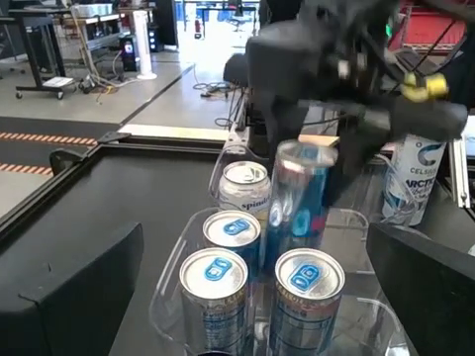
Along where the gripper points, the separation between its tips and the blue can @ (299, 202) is 5.5 inches.
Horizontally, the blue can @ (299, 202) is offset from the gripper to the right.
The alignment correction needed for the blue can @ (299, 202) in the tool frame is 1.7 inches to the right and 1.9 inches down.
